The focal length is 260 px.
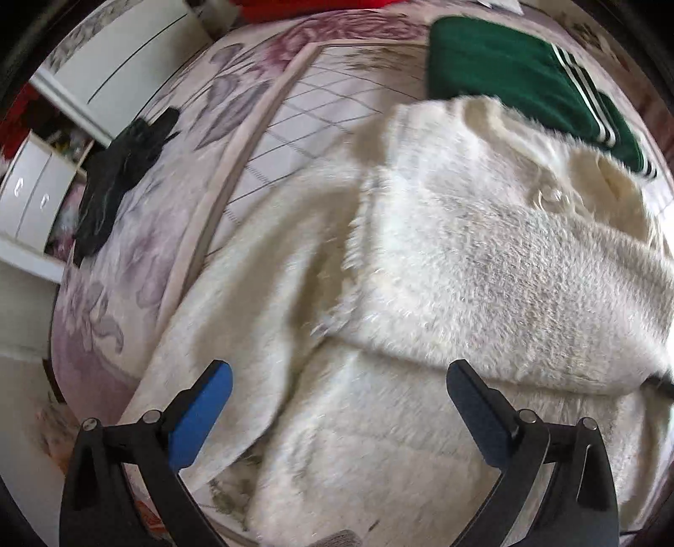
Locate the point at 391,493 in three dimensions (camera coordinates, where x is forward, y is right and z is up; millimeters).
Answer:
(152, 42, -163)

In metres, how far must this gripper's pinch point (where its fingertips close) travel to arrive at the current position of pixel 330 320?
0.060

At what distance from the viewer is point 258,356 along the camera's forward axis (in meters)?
0.188

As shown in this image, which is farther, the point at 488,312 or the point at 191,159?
the point at 191,159

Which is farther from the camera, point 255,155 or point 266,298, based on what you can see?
point 255,155

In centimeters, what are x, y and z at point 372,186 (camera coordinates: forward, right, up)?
(21.4, 3.0, 8.8)

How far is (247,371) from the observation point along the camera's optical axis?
188 millimetres

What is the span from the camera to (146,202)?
0.333 meters

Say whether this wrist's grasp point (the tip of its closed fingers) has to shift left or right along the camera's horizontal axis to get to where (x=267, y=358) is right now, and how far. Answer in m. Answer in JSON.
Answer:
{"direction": "left", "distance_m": 0.054}

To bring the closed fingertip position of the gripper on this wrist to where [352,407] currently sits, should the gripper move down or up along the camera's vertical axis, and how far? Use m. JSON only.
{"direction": "down", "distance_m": 0.059}

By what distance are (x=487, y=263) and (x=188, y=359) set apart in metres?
0.291

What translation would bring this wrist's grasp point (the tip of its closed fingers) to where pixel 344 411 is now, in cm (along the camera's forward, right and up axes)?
(5.3, 0.5, -6.2)

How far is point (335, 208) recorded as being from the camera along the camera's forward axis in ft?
0.767

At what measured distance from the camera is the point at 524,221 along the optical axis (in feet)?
0.614

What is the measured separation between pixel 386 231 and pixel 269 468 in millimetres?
222

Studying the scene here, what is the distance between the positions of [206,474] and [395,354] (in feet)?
0.721

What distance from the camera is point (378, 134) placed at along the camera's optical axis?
9.06 inches

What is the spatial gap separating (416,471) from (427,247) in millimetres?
182

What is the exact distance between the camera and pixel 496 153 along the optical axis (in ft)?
0.684

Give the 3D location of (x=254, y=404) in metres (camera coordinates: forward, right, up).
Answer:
(0.181, -0.066, -0.093)

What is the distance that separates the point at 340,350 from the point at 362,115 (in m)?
0.270

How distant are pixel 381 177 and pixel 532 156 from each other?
0.177 metres

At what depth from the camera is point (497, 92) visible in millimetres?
189

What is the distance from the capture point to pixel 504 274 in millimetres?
182

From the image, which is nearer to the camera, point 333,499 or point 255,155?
point 333,499

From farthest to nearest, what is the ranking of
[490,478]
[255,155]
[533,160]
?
[255,155]
[533,160]
[490,478]

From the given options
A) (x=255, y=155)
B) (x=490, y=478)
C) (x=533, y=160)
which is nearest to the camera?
(x=490, y=478)
